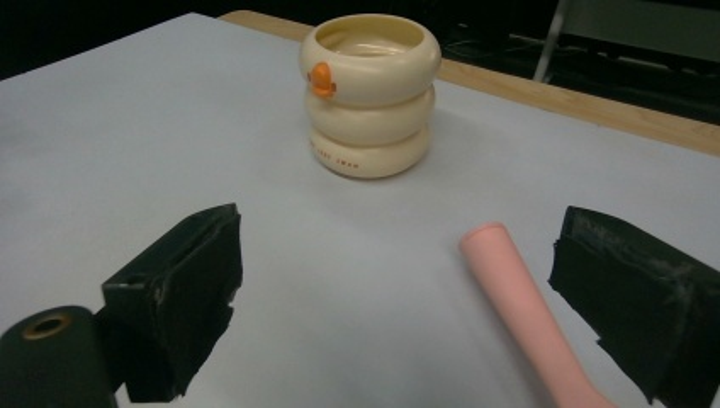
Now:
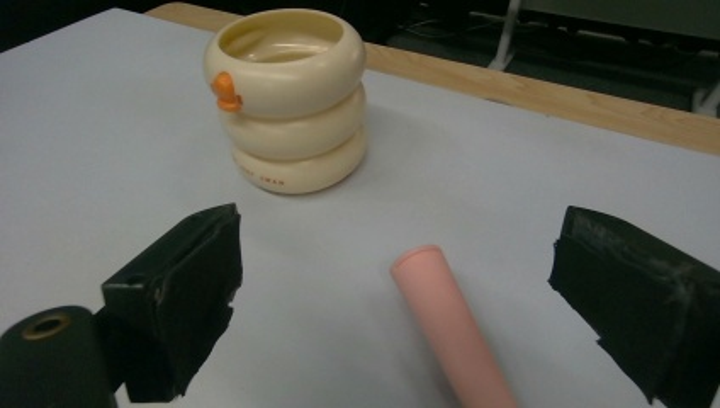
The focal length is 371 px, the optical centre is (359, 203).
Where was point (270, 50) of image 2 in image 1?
[353, 49]
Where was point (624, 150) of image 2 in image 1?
[675, 160]
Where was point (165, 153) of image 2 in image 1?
[244, 138]
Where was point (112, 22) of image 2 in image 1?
[192, 25]
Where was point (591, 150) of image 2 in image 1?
[642, 158]
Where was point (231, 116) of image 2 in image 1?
[320, 102]
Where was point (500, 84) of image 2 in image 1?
[550, 96]
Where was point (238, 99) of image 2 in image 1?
[332, 86]
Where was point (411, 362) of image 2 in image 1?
[475, 327]
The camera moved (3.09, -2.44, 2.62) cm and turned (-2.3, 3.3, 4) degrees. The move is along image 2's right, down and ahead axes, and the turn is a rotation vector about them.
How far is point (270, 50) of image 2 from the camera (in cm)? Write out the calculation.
Same point in image 1: (353, 49)
Lens distortion: small
Corrected for the turn = (353, 49) rotated by (2.3, -3.3, -4) degrees = (320, 32)
Disparity in x = 320 − 270 = 50 px
Pixels from centre = 320 − 359 = -39 px
Depth = (focal length × move right − pixels from centre × move ahead) / disparity = (371 × 3.09 − (-39) × 2.62) / 50 = (1146.39 − (-102.18)) / 50 = 1248.57 / 50 = 25.0 cm
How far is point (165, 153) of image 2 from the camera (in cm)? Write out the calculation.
Same point in image 1: (244, 138)
Lens distortion: small
Corrected for the turn = (244, 138) rotated by (2.3, -3.3, -4) degrees = (214, 130)
Disparity in x = 214 − 165 = 49 px
Pixels from centre = 214 − 359 = -145 px
Depth = (focal length × move right − pixels from centre × move ahead) / disparity = (371 × 3.09 − (-145) × 2.62) / 49 = (1146.39 − (-379.9)) / 49 = 1526.29 / 49 = 31.1 cm
